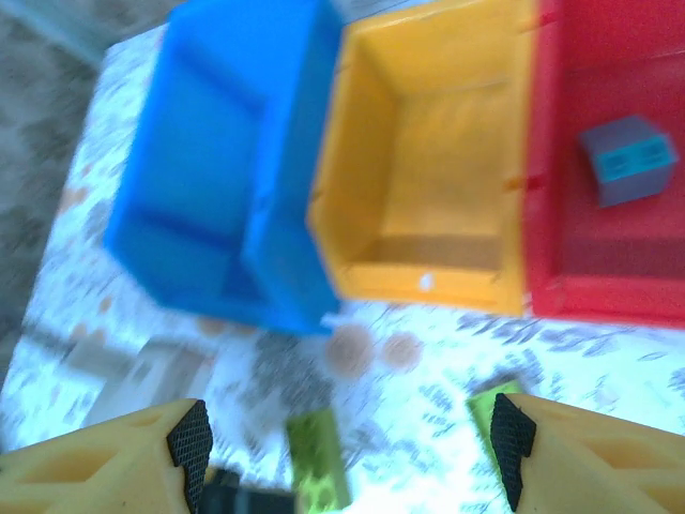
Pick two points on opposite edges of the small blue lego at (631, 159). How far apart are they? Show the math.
Physical size ≈ 4.5 cm
Opposite edges: (619, 120), (644, 196)
Size in pixels = √((644 - 619)² + (196 - 120)²) = 80 px
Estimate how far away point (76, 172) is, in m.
0.59
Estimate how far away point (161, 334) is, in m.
0.41
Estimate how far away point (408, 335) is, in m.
0.28
